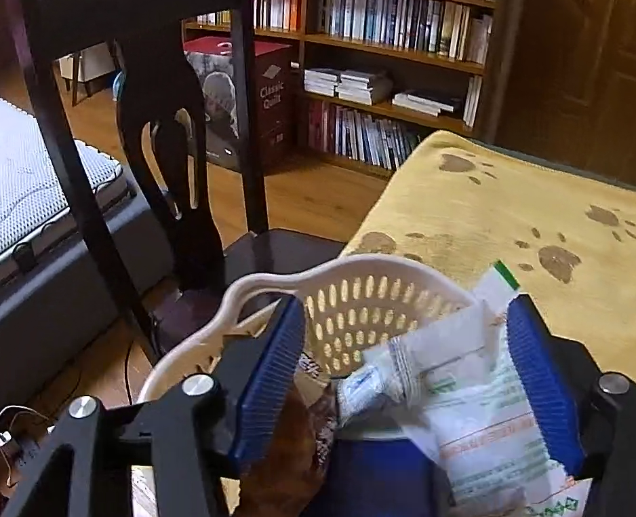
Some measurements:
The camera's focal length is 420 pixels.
depth from camera for point (456, 183)
[A] 2.6 feet
[B] 1.2 feet
Answer: B
How far into the scene is point (277, 32), counting from the camera?
[A] 2.0 feet
[B] 1.2 feet
[C] 3.4 feet
[D] 5.5 feet
Answer: D
Range to point (565, 45)?
[A] 6.6 feet
[B] 4.1 feet
Answer: B
Range to point (420, 389)?
[A] 0.4 feet
[B] 0.7 feet
[C] 0.5 feet
Answer: C
i need the depth for point (180, 126)
[A] 3.8 feet
[B] 1.0 feet
[C] 2.0 feet
Answer: C
I want to know how far point (257, 7) is from the camera.
[A] 8.1 feet
[B] 5.7 feet
Answer: B
From where this photo was taken, how far away is point (225, 193)?
[A] 5.7 feet
[B] 11.8 feet
[C] 24.4 feet
Answer: A
